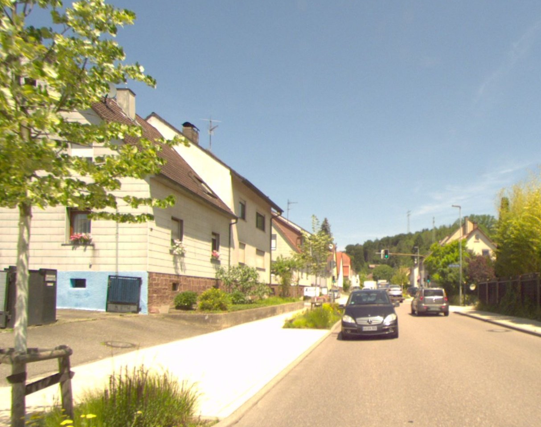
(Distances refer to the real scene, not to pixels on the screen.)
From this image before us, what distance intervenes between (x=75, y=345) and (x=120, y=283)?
5692 mm

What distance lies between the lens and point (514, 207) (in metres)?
19.8

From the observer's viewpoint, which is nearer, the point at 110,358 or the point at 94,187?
the point at 94,187

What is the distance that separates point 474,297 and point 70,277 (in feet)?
86.5

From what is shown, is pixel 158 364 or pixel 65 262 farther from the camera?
pixel 65 262

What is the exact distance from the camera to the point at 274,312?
2195cm

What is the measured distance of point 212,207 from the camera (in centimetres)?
2108

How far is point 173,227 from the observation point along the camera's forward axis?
1858 cm

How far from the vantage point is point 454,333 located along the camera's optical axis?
1278cm

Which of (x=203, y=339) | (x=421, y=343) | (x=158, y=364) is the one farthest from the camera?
(x=203, y=339)

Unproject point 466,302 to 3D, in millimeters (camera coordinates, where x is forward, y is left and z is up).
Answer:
(29060, -15435, -6787)

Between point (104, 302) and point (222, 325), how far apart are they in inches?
172

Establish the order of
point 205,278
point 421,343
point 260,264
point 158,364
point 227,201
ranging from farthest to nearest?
point 260,264
point 227,201
point 205,278
point 421,343
point 158,364

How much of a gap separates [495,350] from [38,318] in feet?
38.2

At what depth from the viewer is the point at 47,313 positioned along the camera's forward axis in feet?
39.0

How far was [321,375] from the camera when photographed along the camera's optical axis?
7641mm

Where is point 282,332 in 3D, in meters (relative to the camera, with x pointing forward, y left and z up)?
(15.15, -0.47, -4.44)

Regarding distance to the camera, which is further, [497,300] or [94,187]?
[497,300]

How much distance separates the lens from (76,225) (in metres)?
17.5

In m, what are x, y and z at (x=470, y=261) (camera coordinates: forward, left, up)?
(30.50, -16.29, -3.59)

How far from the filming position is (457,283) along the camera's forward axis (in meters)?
30.7

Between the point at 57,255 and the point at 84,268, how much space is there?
111 centimetres

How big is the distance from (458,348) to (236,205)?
17373 millimetres
